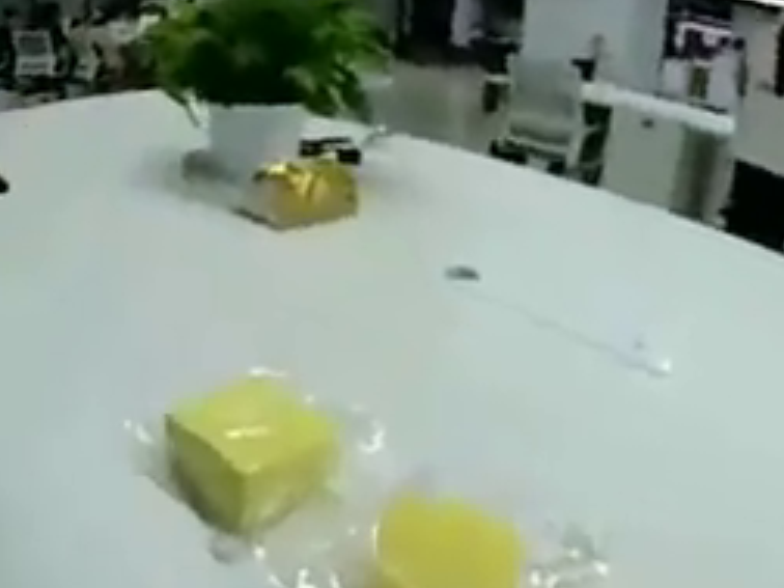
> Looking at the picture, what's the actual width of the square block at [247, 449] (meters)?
About 0.097 m
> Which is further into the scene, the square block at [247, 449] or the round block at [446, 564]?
The square block
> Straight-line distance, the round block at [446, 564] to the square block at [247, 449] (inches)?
About 5.1 in
